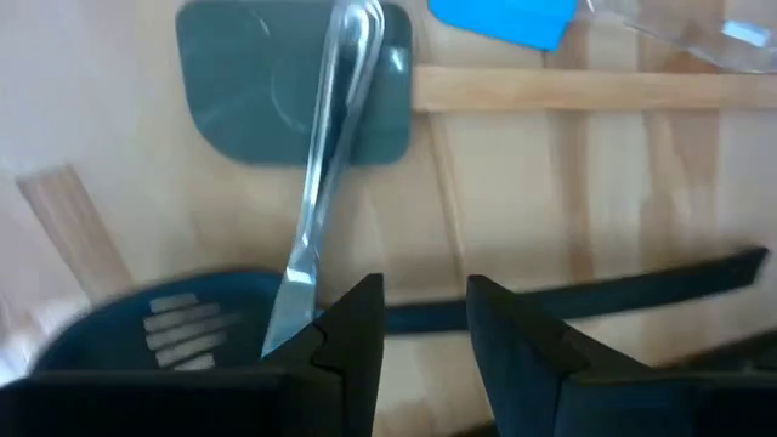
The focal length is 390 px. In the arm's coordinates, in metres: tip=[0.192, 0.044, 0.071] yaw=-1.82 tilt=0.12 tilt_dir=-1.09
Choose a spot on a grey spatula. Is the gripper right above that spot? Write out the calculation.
Grey spatula: pixel (291, 85)
Spot straight below the gripper: (399, 219)
Offset right in the image ≈ -0.043 m
Offset up in the image ≈ 0.059 m
Image right, in the arm's axes = (cos(yaw), sin(yaw)) = (cos(-1.82), sin(-1.82)) = (-0.247, -0.969)
Image up, in the arm's axes = (-sin(yaw), cos(yaw)) = (0.969, -0.247)
Move = offset right * image right + offset up * image up = -0.043 * (-0.247, -0.969) + 0.059 * (0.969, -0.247) = (0.068, 0.027) m
Goal = tip + move = (0.192, 0.044) + (0.068, 0.027) = (0.260, 0.071) m
Length of the move = sqrt(0.068^2 + 0.027^2) = 0.073 m
Lined up (within 0.02 m)? 0.073 >= 0.02, so no
